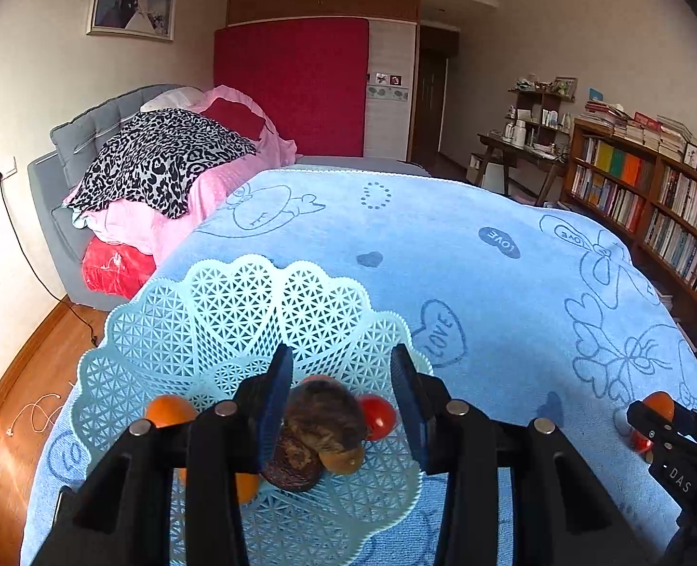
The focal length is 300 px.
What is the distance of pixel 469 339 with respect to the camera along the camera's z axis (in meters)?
0.25

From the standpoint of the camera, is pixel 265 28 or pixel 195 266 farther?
pixel 265 28

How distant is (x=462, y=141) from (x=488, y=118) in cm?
85.4

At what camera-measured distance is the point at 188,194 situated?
2.997 ft

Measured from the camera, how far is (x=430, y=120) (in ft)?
15.66

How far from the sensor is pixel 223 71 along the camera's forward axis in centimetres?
259.4

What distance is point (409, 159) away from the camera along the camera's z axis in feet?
11.61

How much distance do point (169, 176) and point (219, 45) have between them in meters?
2.97

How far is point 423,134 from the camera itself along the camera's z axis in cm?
487.7

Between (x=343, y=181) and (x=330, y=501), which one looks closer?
(x=330, y=501)

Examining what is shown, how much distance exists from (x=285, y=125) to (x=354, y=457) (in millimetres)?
3490

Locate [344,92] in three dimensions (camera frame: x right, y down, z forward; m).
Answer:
(-0.025, -2.127, 2.829)

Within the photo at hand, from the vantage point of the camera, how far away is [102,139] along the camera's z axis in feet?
3.46

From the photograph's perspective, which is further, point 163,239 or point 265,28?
point 265,28

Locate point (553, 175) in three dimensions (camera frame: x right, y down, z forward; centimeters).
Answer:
(149.6, -77.2, 166.9)

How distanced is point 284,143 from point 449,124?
146.67 inches

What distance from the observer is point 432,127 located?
4.87 meters
